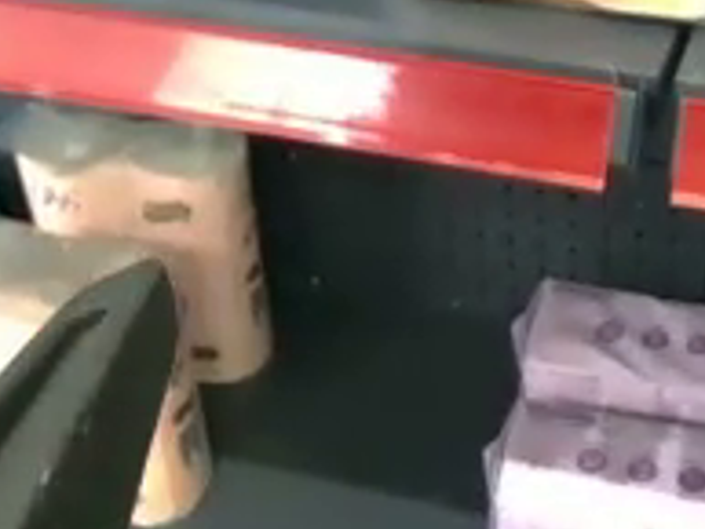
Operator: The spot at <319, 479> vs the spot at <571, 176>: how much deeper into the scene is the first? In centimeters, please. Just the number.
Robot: 40
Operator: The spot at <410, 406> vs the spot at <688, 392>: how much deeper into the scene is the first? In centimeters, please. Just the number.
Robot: 14
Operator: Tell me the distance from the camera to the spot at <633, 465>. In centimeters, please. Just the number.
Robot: 71
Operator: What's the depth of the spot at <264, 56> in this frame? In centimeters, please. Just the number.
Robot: 51
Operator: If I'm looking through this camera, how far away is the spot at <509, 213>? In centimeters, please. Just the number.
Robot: 88
